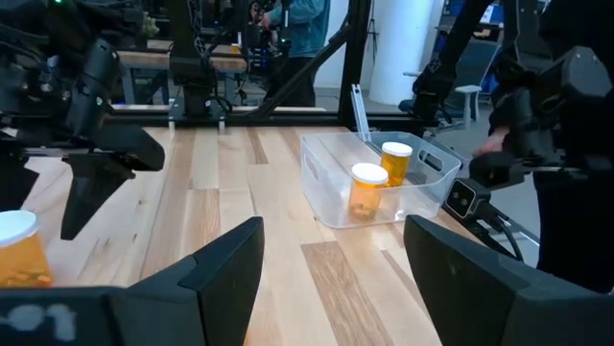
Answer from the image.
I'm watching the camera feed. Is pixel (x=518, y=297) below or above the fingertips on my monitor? Below
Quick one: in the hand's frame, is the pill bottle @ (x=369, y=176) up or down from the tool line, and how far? 3.0 inches down
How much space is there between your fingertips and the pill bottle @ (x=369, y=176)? About 11.2 inches
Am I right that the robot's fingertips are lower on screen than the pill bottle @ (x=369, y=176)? Yes
